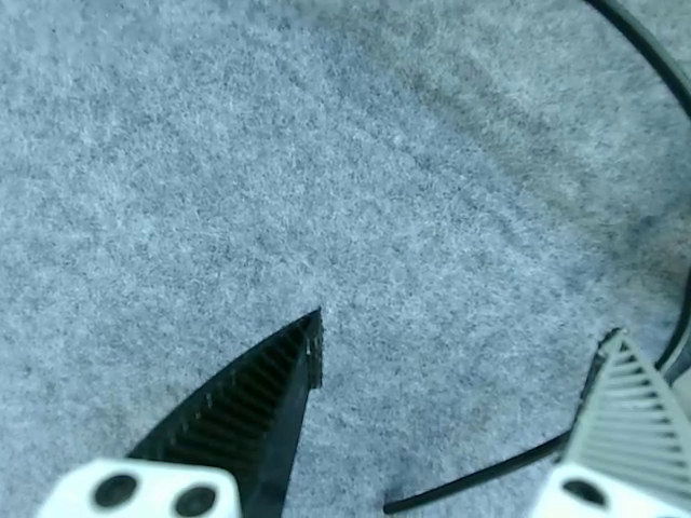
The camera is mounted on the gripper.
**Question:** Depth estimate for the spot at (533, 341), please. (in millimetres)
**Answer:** around 141 millimetres

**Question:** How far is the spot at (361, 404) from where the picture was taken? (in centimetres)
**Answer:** around 14.7 centimetres

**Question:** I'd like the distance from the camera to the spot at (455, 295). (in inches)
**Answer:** around 5.6 inches

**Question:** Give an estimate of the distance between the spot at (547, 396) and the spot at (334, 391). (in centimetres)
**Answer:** around 6.3 centimetres

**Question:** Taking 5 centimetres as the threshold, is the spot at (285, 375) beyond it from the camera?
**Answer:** yes

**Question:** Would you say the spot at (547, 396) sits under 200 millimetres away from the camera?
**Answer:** yes

